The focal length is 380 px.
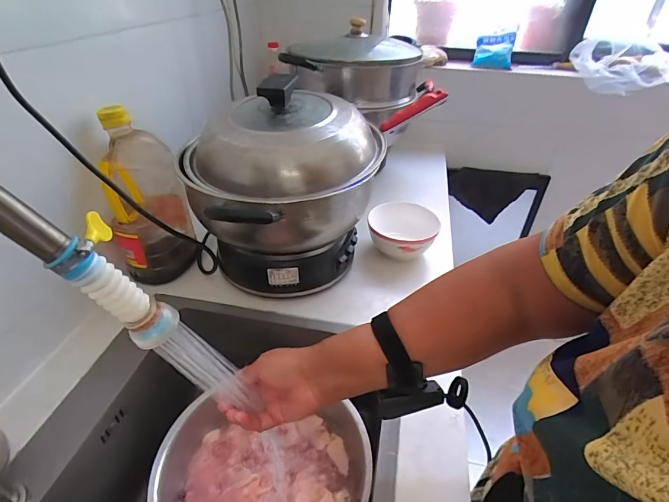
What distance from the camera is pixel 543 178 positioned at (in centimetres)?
106.6

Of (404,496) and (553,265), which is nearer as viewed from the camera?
(553,265)

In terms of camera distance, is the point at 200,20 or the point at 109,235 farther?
the point at 200,20

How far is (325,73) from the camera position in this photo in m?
0.686

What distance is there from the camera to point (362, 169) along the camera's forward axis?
54.8 centimetres

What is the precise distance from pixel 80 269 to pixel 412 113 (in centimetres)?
51.5

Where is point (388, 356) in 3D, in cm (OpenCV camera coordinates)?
(5.3, 10.3, 37.4)

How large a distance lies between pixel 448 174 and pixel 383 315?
0.752 meters

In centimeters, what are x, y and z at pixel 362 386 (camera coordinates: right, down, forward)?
(2.8, 13.8, 38.7)

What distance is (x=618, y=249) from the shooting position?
25.2cm

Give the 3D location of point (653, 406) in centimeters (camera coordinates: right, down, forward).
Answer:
(16.1, 7.9, 19.2)

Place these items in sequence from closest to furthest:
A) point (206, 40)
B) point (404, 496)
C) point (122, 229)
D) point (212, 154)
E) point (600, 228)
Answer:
point (600, 228) → point (404, 496) → point (212, 154) → point (122, 229) → point (206, 40)

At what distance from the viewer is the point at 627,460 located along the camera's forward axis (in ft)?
0.630

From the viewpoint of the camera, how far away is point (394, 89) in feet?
2.631

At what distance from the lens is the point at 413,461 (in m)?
0.447

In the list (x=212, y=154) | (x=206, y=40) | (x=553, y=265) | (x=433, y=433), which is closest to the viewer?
(x=553, y=265)

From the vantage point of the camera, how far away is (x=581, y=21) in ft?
3.154

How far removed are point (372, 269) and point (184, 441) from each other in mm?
419

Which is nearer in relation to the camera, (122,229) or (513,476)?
(513,476)

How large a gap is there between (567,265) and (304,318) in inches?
15.75

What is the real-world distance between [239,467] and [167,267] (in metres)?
0.333

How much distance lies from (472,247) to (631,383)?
3.823ft

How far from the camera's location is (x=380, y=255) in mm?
733
